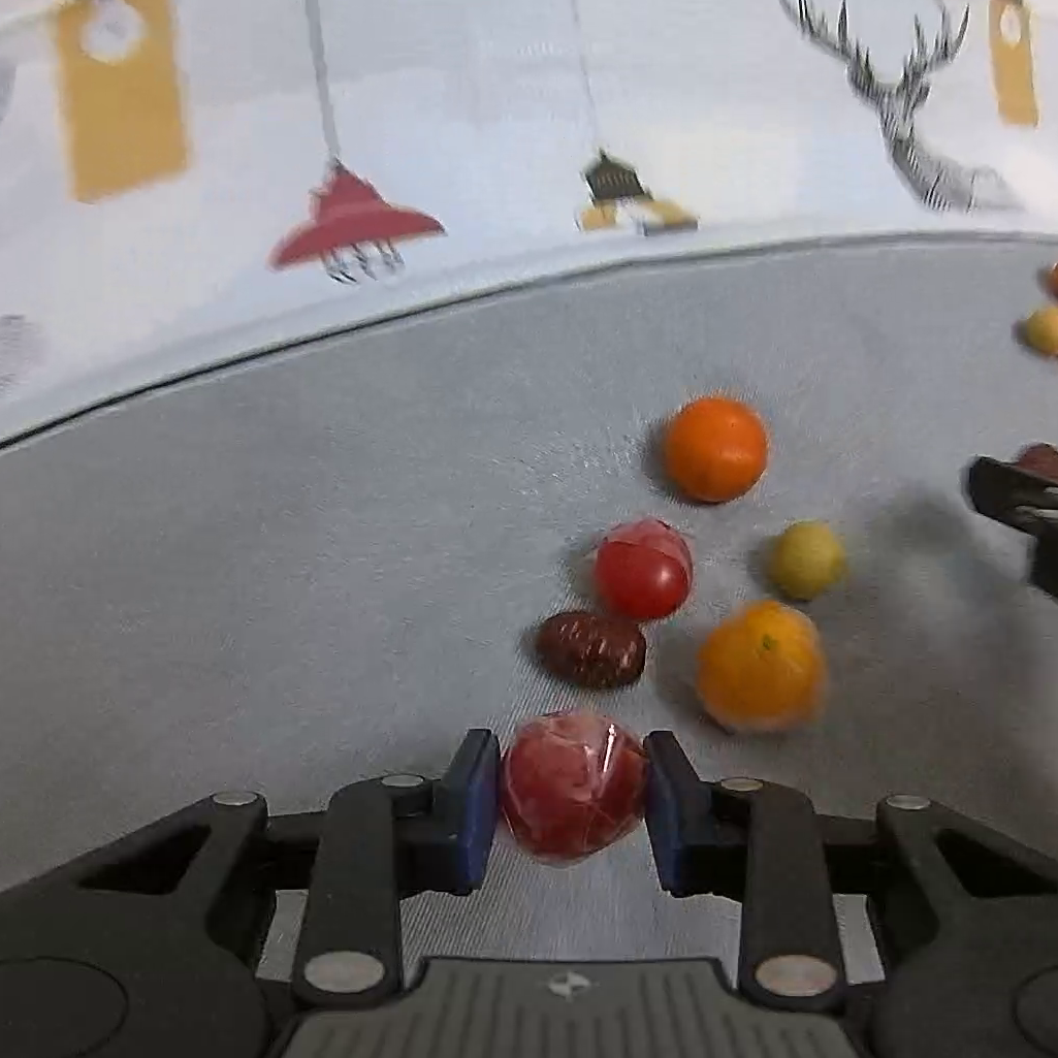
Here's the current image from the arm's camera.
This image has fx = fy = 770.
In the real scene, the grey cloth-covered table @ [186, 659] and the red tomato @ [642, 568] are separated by 143 mm, point to point.
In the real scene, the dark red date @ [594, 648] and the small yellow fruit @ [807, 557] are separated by 79 mm, point to point.
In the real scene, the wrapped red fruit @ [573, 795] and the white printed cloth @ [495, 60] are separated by 354 mm, point to point.
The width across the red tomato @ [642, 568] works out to 31 mm.
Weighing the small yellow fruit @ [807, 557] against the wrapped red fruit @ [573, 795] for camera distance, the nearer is the wrapped red fruit.
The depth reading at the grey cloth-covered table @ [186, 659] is 214 mm.
